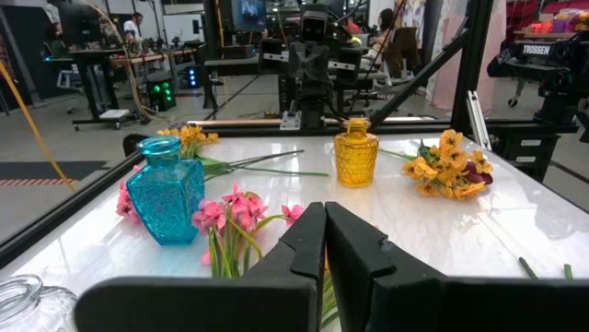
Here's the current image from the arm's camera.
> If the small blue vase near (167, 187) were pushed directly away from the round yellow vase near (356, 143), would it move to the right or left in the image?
left
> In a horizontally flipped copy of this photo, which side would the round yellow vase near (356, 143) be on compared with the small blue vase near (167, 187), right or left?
left
